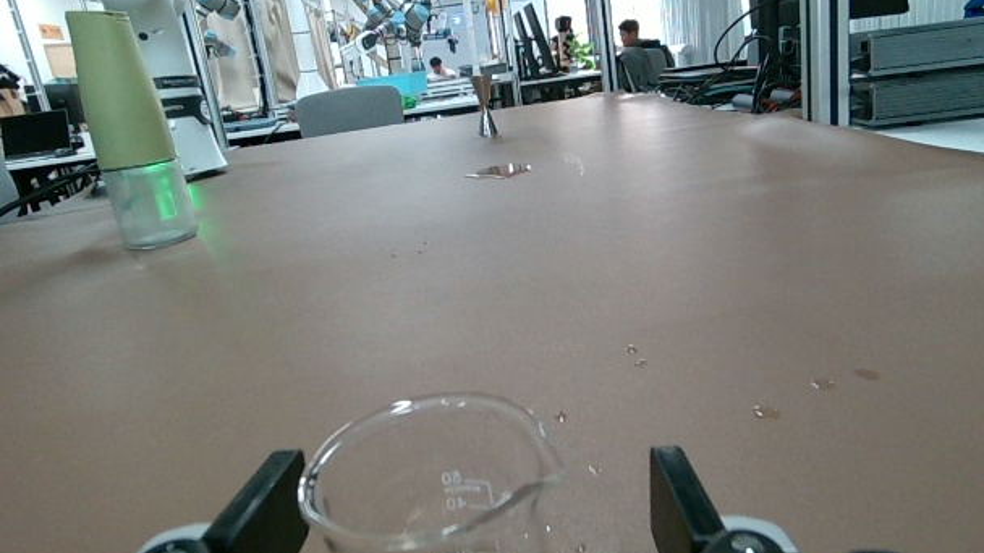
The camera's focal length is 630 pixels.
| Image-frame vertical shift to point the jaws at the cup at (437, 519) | down |
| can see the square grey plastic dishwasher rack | no |
